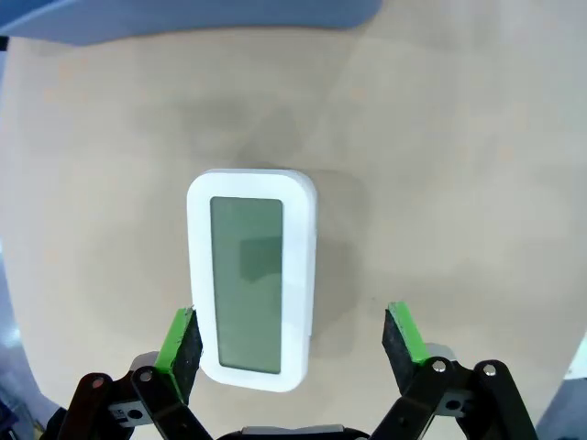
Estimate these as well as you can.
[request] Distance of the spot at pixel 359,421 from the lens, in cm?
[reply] Approx. 25.0 centimeters.
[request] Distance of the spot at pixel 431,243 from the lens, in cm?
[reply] Approx. 20.9 centimeters.
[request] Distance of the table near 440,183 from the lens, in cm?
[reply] Approx. 20.0 centimeters.
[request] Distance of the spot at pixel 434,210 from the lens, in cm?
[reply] Approx. 20.4 centimeters.
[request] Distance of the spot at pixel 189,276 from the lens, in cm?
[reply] Approx. 23.7 centimeters.
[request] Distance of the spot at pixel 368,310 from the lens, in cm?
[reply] Approx. 22.5 centimeters.
